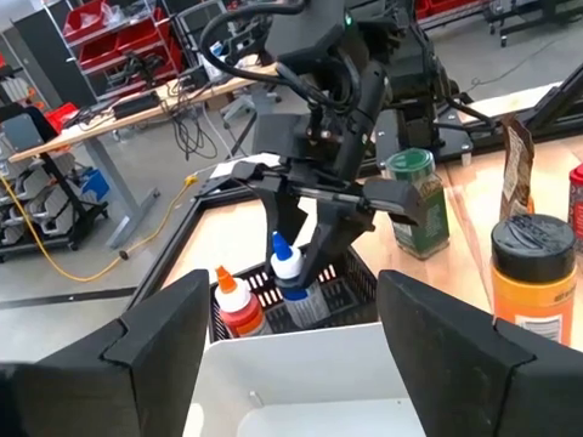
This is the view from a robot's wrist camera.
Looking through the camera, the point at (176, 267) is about 1.8 feet away.
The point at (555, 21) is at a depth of 11.2 feet.
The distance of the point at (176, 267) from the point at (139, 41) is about 13.3 feet.
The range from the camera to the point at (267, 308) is 1.3 feet.
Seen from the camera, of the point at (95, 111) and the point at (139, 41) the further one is the point at (139, 41).
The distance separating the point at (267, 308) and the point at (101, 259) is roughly 7.9 feet.
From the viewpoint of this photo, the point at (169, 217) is 8.7 feet away.
